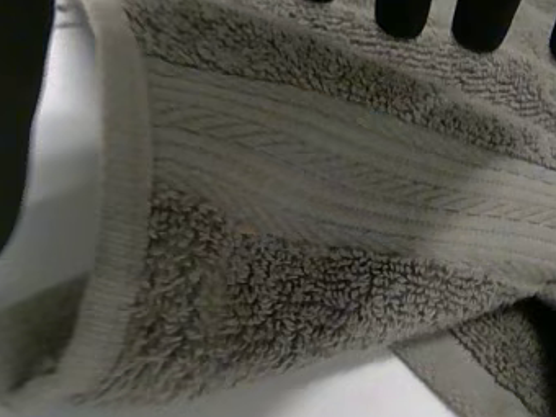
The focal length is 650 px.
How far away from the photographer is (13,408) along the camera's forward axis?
130 millimetres

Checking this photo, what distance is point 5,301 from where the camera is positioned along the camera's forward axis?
144 mm

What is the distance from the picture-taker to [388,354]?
0.17 meters

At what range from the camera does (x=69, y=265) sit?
15.6 cm

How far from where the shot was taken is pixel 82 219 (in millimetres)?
165

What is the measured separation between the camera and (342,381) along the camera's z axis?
0.16m

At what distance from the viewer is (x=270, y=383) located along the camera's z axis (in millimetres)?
151

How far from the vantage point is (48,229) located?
6.29 inches

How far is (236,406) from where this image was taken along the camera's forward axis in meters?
0.14
